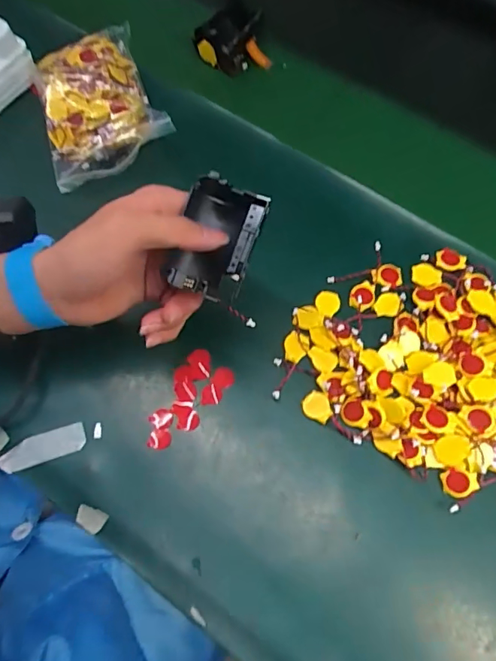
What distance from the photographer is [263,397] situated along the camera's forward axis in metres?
0.368

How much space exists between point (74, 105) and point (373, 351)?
1.113 ft

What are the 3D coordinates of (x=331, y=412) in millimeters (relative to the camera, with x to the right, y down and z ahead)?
(62, 61, 353)

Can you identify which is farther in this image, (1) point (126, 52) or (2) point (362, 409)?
(1) point (126, 52)

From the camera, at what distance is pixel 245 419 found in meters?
0.364

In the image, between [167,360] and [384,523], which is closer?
[384,523]

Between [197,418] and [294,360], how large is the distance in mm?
88

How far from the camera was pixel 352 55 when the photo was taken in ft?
2.198

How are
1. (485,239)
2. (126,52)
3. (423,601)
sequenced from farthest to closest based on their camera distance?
1. (485,239)
2. (126,52)
3. (423,601)

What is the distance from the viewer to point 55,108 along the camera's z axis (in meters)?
0.433

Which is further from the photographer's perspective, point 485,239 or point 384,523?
point 485,239

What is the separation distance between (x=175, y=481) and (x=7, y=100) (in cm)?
39.8

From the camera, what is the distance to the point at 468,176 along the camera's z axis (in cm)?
52.4

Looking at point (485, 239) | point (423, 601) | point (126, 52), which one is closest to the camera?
point (423, 601)

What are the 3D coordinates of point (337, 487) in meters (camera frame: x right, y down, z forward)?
(0.065, 0.114, 0.348)

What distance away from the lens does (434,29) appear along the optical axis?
63.6cm

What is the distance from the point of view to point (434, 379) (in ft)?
1.181

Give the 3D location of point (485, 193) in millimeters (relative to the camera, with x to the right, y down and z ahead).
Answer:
(265, -153, 533)

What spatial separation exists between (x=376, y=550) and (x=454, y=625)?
6.6 centimetres

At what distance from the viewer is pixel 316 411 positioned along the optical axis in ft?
1.168

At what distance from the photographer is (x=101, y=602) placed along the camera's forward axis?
0.441 metres

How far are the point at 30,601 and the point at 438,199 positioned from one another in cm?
57.4

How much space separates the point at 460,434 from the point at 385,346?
0.083 m
